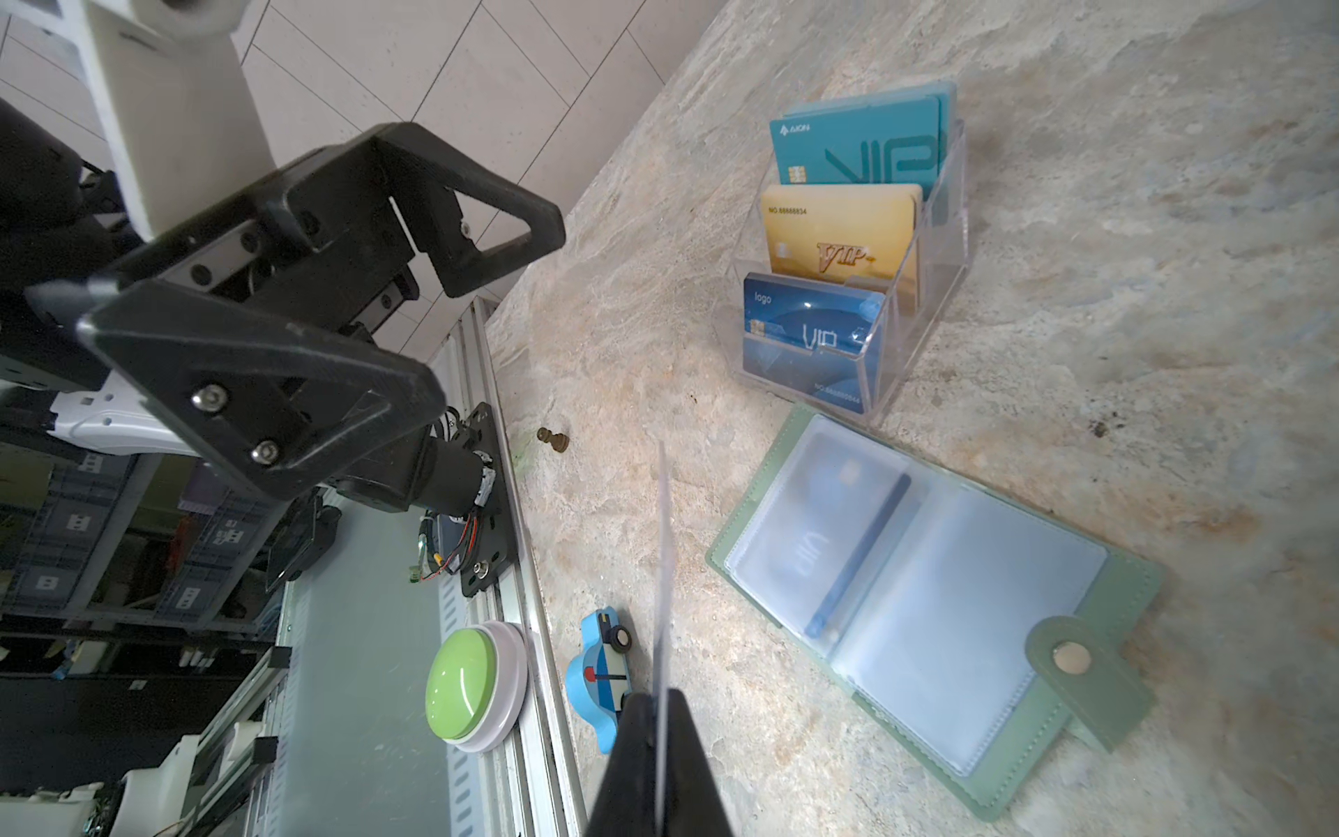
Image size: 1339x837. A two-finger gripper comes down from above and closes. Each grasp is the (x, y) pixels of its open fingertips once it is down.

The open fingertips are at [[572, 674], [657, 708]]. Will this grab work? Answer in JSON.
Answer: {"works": true}

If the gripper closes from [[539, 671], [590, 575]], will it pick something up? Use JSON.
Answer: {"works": false, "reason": "misses"}

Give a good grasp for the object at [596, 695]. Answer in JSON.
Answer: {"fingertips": [[587, 732], [646, 693]]}

